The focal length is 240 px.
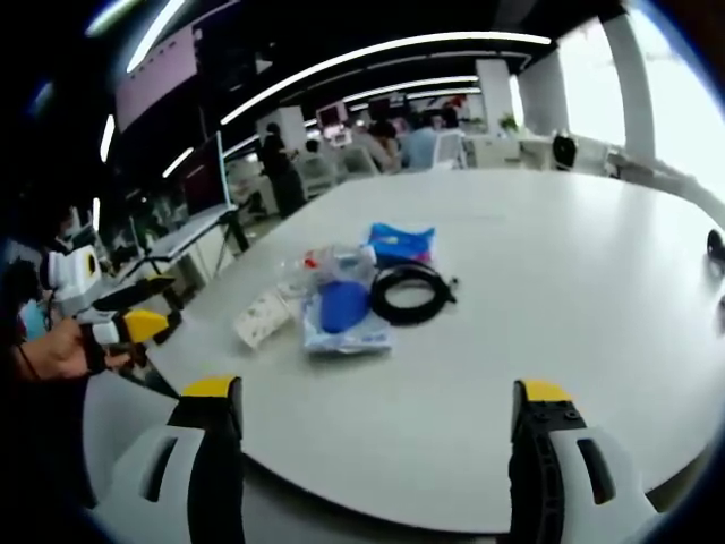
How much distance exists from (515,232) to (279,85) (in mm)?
4944

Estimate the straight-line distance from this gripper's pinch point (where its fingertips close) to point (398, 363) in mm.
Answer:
136

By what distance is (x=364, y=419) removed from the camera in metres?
0.206

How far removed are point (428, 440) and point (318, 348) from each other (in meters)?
0.154

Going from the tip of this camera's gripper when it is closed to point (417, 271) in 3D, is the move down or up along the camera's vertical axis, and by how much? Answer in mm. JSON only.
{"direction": "up", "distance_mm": 63}

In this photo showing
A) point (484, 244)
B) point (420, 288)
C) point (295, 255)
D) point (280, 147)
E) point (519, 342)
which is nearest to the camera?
point (519, 342)

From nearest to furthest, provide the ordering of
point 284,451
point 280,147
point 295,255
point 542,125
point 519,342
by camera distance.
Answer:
point 284,451 → point 519,342 → point 295,255 → point 280,147 → point 542,125

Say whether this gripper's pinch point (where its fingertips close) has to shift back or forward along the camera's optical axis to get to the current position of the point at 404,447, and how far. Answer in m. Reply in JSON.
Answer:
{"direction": "forward", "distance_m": 0.047}

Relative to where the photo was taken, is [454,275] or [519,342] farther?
[454,275]

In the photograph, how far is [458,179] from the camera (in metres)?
0.828

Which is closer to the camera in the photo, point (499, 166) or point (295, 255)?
point (295, 255)

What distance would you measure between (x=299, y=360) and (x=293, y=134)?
581.8 cm

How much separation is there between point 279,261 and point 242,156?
5.174 m

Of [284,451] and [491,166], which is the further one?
[491,166]

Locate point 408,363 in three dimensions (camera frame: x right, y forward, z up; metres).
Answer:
(0.038, 0.253, -0.097)

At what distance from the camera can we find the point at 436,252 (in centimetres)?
43.1

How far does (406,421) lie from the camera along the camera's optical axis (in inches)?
7.74

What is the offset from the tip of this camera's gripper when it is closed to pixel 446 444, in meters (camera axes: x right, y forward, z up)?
(0.053, 0.039, -0.094)

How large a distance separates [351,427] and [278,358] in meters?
0.149

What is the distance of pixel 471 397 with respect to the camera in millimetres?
199

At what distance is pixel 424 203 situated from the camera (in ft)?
2.163

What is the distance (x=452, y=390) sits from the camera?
8.35 inches

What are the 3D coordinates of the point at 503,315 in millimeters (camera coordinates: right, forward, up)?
(165, 272, -50)

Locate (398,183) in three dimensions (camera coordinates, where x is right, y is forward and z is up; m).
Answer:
(0.098, 0.932, 0.384)

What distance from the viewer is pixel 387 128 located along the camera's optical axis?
2.080 m

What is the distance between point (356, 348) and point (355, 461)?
127 millimetres

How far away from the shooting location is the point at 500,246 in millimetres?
401
